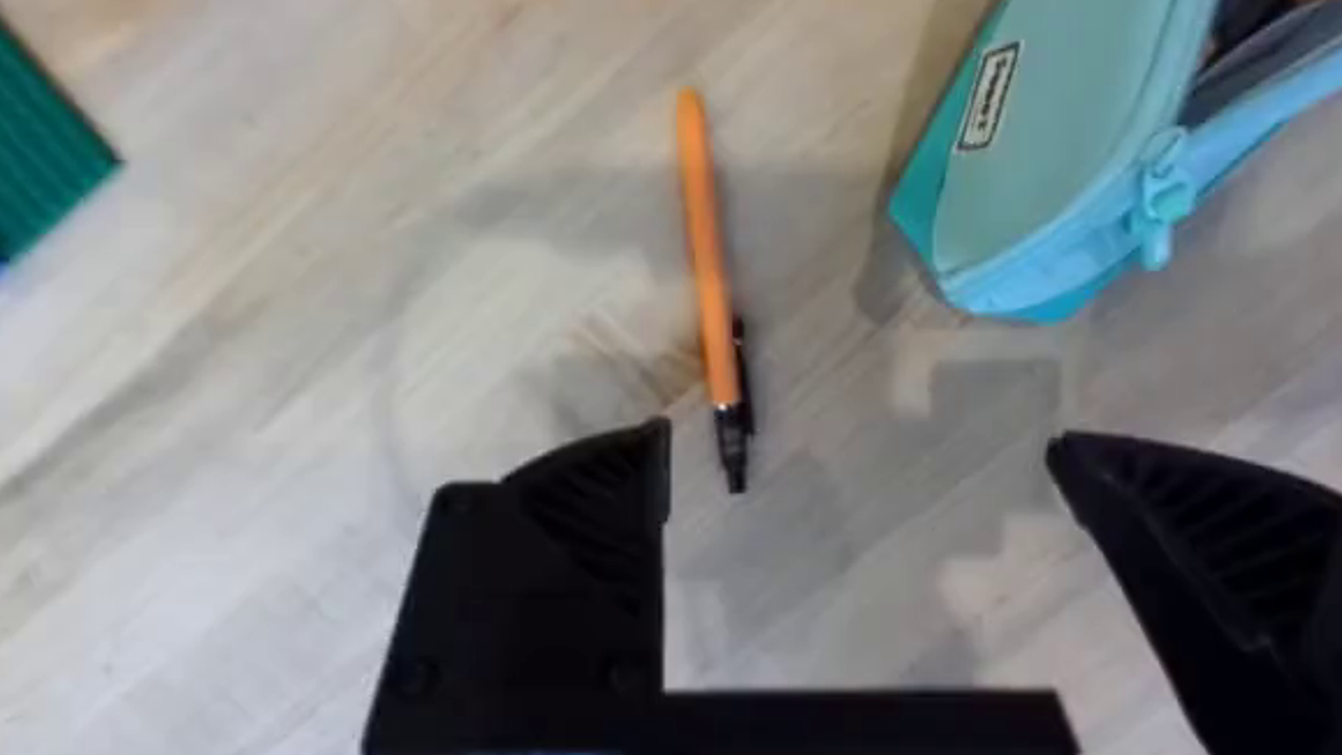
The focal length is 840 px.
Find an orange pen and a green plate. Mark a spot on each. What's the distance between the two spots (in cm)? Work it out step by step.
Orange pen: at (705, 251), depth ≈ 31.3 cm
Green plate: at (3, 135), depth ≈ 32.4 cm
Gap in the image plane ≈ 27.2 cm
Depth gap = 32.4 - 31.3 = 1.1 cm
Straight-line distance = √(gap in the image plane² + depth gap²) = √(27.2² + 1.1²) = 27.2 cm
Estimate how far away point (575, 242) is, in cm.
32.4
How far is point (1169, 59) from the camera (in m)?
0.22
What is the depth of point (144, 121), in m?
0.33
